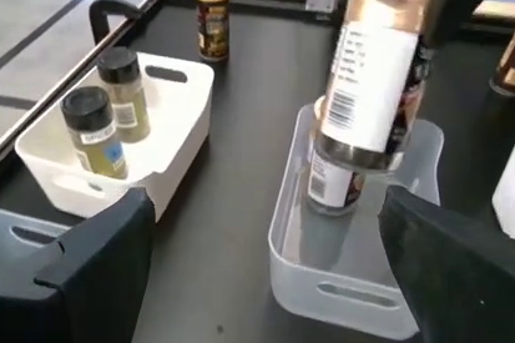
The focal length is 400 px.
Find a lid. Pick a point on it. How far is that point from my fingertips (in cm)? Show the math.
Where the fingertips would meet: at (266, 208), depth ≈ 11.0 cm
Lid: at (85, 105), depth ≈ 37.6 cm
Forward = object depth − fingertip depth = 37.6 − 11.0 = 26.6 cm
Right of the fingertips ≈ -14.5 cm
Down from the fingertips ≈ -5.0 cm
Total distance = √(forward² + right² + down²) = √(26.6² + (-14.5)² + (-5.0)²) = 30.7 cm
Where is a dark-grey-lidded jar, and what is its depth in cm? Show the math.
Pixel: (119, 66)
Opposite edges: (114, 47), (133, 143)
Span in pixels = √((133 − 114)² + (143 − 47)²) = 98 px
Physical span ≈ 11.5 cm
Distance = focal length × physical span / span in pixels = 400 × 11.5 / 98 = 46.9 cm
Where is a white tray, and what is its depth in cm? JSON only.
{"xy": [82, 192], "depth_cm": 37.5}
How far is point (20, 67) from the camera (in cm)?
231.0
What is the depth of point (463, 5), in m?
0.213
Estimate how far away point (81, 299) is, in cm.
6.4
